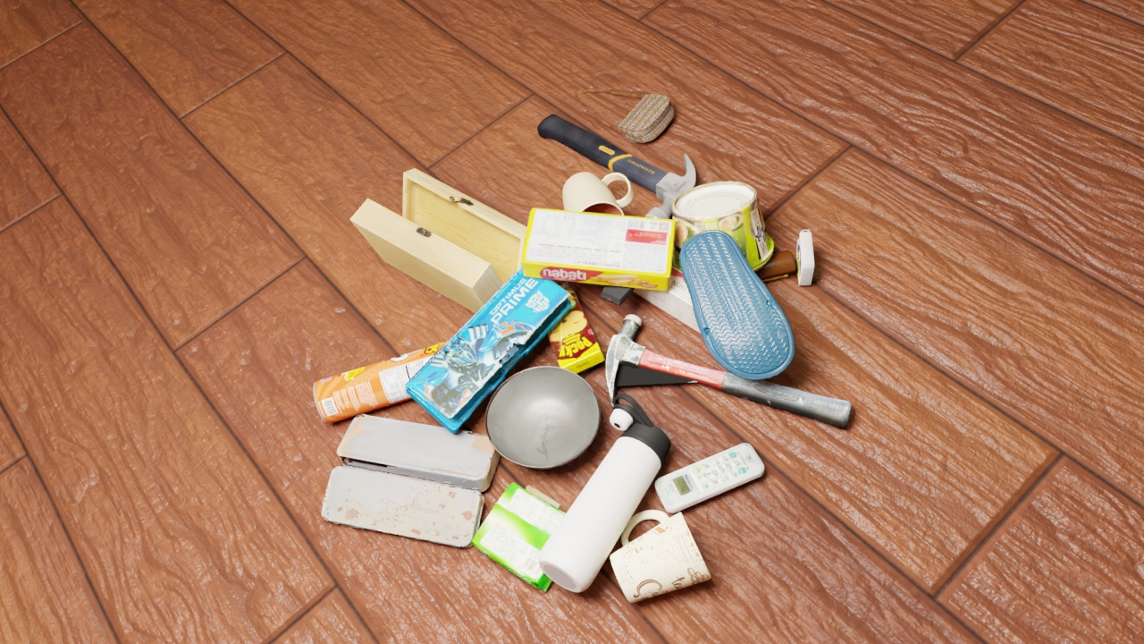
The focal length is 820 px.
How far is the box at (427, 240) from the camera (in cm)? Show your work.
Opposite edges: (368, 199), (508, 279)
Physical size parallel to the image plane ≈ 24.1 cm
Size in pixels = √((508 - 368)² + (279 - 199)²) = 161 px
Distance = focal length · physical size / size in pixels = 820 · 24.1 / 161 = 122.7 cm
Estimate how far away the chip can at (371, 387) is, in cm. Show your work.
Opposite edges: (313, 386), (444, 345)
Physical size parallel to the image plane ≈ 19.2 cm
Size in pixels = √((444 - 313)² + (386 - 345)²) = 137 px
Distance = focal length · physical size / size in pixels = 820 · 19.2 / 137 = 114.9 cm
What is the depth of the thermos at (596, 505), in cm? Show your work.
Opposite edges: (645, 413), (561, 588)
Physical size parallel to the image plane ≈ 23.4 cm
Size in pixels = √((645 - 561)² + (588 - 413)²) = 194 px
Distance = focal length · physical size / size in pixels = 820 · 23.4 / 194 = 98.9 cm
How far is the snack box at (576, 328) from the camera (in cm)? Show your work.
Opposite edges: (561, 284), (598, 365)
Physical size parallel to the image plane ≈ 12.6 cm
Size in pixels = √((598 - 561)² + (365 - 284)²) = 89 px
Distance = focal length · physical size / size in pixels = 820 · 12.6 / 89 = 116.1 cm
